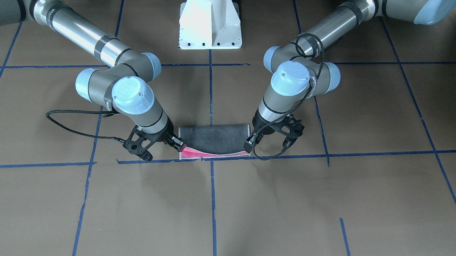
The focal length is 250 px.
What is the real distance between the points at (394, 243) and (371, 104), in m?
0.493
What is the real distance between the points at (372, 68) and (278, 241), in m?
0.792
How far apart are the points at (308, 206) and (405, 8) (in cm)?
62.9
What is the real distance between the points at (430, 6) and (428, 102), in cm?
48.8
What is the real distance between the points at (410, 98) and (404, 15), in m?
0.408
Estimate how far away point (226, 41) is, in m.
1.028
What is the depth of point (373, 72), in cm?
101.6
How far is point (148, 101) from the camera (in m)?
0.531
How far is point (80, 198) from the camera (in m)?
0.761
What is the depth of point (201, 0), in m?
0.909
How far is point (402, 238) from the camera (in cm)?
75.4
